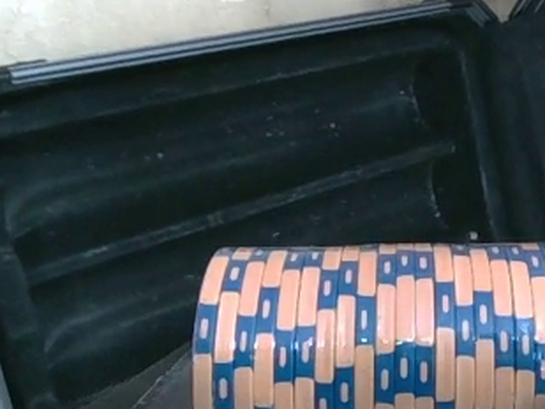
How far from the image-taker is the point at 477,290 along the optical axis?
0.417ft

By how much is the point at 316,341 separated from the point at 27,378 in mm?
132

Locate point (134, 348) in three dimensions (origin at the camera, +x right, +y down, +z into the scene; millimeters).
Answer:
(-45, 49, 278)

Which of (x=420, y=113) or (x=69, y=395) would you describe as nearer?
(x=69, y=395)

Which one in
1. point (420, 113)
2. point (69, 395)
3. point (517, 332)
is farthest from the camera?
point (420, 113)

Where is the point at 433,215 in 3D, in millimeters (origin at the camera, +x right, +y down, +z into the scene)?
(69, 5, 325)

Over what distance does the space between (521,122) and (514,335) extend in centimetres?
19.5

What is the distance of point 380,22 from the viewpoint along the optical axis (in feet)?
0.91

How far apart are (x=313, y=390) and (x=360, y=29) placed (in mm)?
180

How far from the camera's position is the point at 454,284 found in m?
0.13

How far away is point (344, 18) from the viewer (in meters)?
0.27

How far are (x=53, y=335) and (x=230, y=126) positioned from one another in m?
0.09

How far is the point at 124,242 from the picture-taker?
264mm

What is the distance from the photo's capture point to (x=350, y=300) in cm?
12.9

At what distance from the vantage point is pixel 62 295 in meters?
0.26

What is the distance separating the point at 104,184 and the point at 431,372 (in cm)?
17.5

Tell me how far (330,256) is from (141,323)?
6.06 inches

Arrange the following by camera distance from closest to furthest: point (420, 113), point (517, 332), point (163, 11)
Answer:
point (517, 332)
point (163, 11)
point (420, 113)

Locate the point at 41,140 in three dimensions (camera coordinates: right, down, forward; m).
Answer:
(-0.069, -0.020, 0.247)

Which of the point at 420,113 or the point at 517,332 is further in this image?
the point at 420,113

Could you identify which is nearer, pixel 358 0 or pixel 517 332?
pixel 517 332

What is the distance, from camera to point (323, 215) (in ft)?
1.03

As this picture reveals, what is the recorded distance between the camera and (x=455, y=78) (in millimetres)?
297
